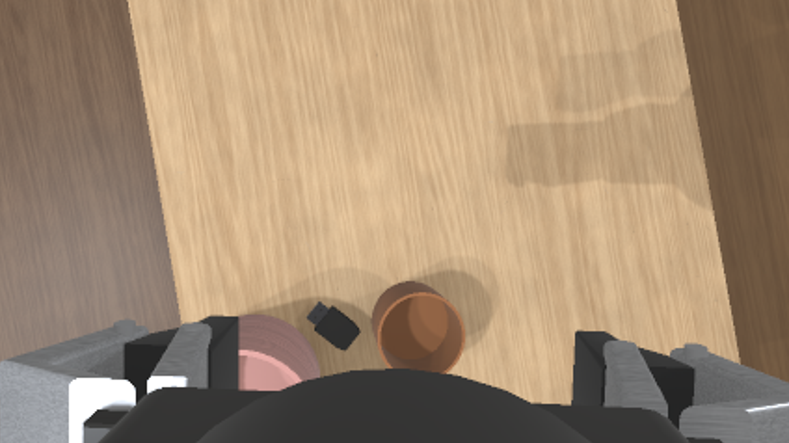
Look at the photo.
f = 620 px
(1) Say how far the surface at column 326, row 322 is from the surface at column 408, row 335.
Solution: 5.7cm.
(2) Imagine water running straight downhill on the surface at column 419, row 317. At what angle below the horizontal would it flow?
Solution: 0 degrees.
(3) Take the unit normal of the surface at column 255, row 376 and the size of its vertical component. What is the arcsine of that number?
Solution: 90 degrees.
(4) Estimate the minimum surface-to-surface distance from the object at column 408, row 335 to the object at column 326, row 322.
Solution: 0.8cm.
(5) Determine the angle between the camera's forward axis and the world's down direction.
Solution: 7 degrees.
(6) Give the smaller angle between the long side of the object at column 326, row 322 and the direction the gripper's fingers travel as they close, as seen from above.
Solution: 37 degrees.
